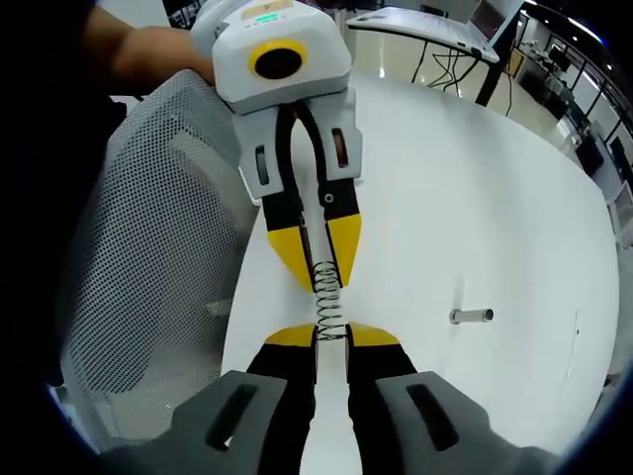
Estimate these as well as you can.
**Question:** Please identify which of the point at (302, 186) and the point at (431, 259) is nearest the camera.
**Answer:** point at (431, 259)

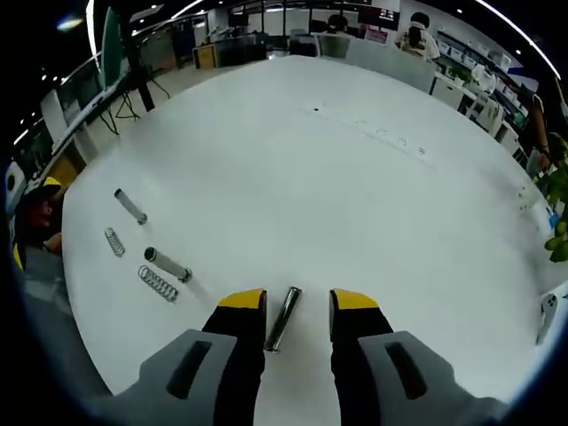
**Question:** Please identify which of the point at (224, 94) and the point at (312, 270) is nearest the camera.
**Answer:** point at (312, 270)

